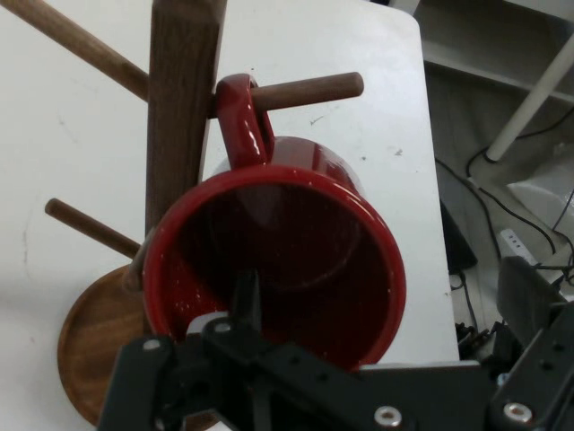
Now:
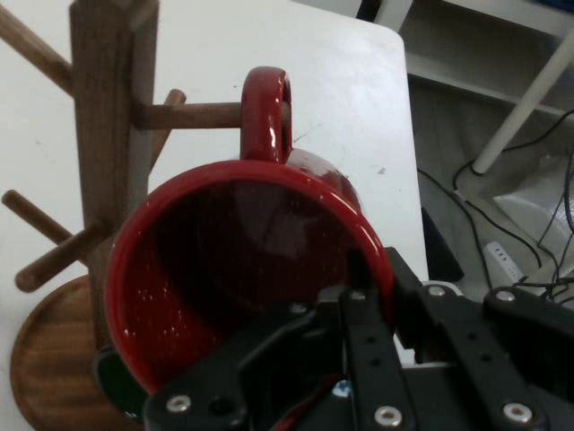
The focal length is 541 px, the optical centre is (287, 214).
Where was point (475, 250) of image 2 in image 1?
[489, 237]
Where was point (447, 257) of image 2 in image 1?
[460, 243]
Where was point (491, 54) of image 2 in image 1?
[505, 40]
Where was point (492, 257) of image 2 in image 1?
[506, 244]
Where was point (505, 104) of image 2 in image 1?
[519, 91]
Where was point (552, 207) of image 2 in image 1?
[566, 194]
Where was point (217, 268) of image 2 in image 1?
[250, 231]
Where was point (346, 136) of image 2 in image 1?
[363, 117]
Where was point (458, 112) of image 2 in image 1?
[471, 100]
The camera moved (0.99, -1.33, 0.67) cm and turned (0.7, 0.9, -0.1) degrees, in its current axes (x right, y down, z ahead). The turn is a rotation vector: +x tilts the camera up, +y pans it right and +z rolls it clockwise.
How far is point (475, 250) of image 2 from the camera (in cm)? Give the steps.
Match in image 1: (489, 237)
Lens distortion: small
With the camera's turn undone = (489, 237) rotated by (-0.7, -0.9, 0.1) degrees = (479, 244)
Disparity in y = 244 - 250 = -6 px, too small to triangulate
Estimated depth: about 122.8 cm
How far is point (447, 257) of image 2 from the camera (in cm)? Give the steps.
Match in image 1: (460, 243)
Lens distortion: small
With the camera's turn undone = (460, 243) rotated by (-0.7, -0.9, 0.1) degrees = (451, 250)
Disparity in y = 250 - 257 = -7 px, too small to triangulate
Estimated depth: about 117.2 cm
